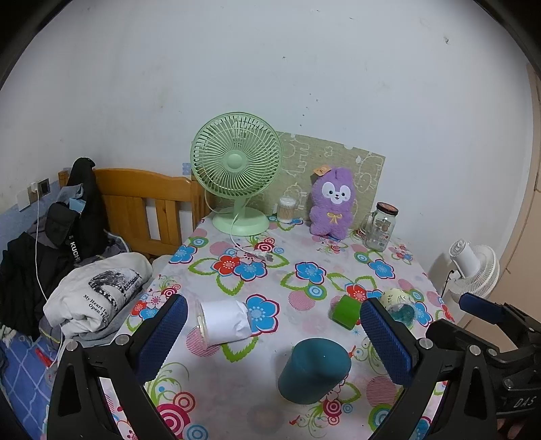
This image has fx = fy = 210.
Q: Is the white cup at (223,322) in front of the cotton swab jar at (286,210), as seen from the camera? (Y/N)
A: Y
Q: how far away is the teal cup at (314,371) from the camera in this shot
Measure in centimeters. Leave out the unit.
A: 16.8
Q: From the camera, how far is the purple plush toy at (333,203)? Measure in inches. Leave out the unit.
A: 23.7
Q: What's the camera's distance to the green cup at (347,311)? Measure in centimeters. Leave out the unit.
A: 33.0
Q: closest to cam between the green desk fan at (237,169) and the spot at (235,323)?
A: spot at (235,323)
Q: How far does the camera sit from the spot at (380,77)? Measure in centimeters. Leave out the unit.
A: 46.9
